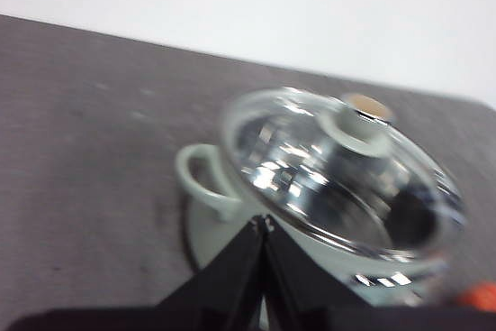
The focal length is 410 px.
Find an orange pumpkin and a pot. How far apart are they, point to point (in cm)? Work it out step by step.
Orange pumpkin: at (488, 296), depth ≈ 43.2 cm
Pot: at (373, 208), depth ≈ 47.6 cm
Difference in the image plane ≈ 13.8 cm
Depth difference = 47.6 − 43.2 = 4.4 cm
Distance = √(difference in the image plane² + depth difference²) = √(13.8² + 4.4²) = 14.5 cm
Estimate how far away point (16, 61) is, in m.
0.589
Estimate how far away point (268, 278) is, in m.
0.105
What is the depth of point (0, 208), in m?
0.383
